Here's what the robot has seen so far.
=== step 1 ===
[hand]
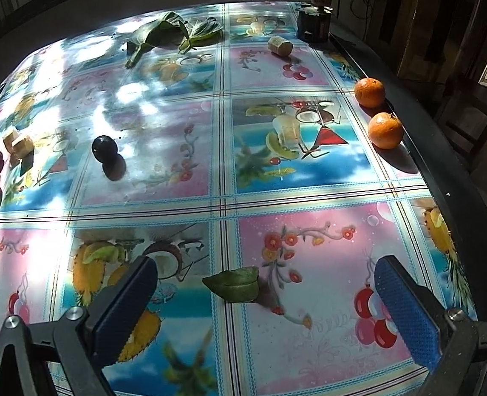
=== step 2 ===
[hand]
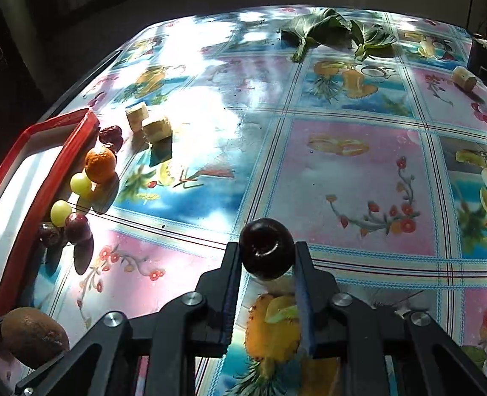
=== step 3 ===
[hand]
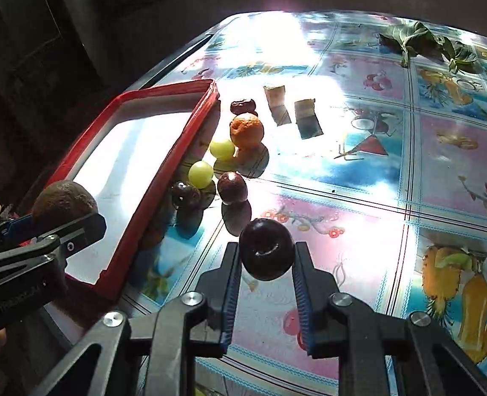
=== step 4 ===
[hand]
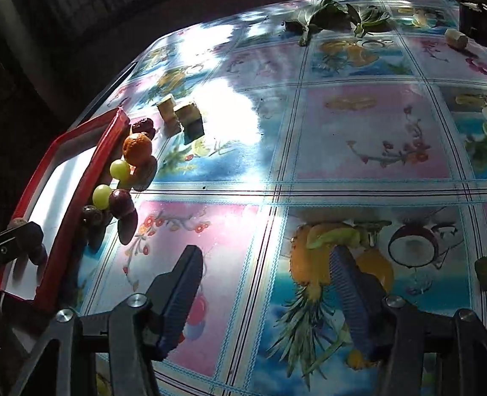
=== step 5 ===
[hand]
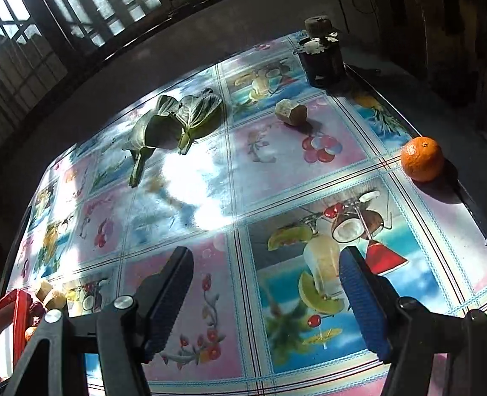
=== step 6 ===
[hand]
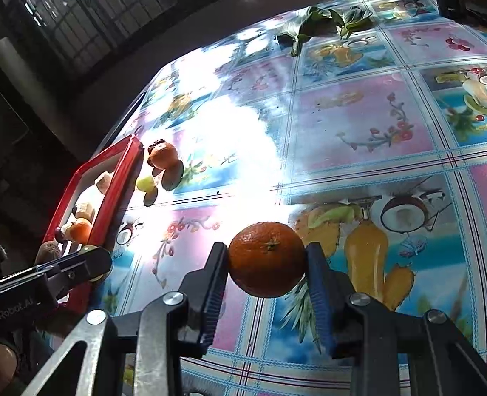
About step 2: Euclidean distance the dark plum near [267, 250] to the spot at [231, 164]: 126 millimeters.
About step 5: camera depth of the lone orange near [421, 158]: 165 millimeters.
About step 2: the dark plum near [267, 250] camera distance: 112 millimeters.
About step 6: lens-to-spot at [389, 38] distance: 288 millimeters.
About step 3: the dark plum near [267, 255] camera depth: 113 millimeters.
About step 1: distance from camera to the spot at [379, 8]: 998 millimeters.
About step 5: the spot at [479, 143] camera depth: 163 millimeters.
